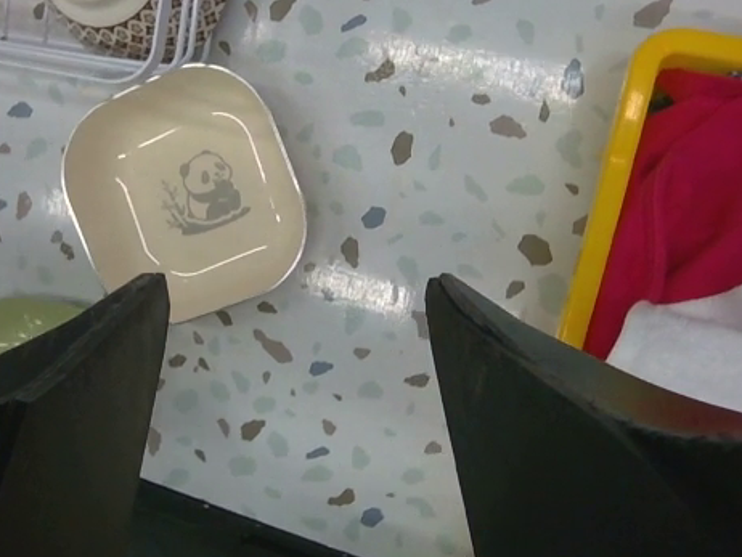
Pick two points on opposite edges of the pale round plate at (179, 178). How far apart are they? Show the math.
True span: about 13.8 cm
Opposite edges: (82, 236), (285, 155)
Apparent span = sqrt((285 - 82)^2 + (236 - 155)^2) = 219 px
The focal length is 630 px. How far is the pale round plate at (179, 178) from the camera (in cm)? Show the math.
Depth = focal length * true span / apparent span = 630 * 13.8 / 219 = 39.7 cm
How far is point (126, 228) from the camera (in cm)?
42.6
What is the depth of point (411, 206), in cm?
38.4
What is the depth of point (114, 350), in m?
0.106
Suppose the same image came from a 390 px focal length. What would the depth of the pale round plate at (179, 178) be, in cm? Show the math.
Depth = focal length * true span / apparent span = 390 * 13.8 / 219 = 24.6 cm
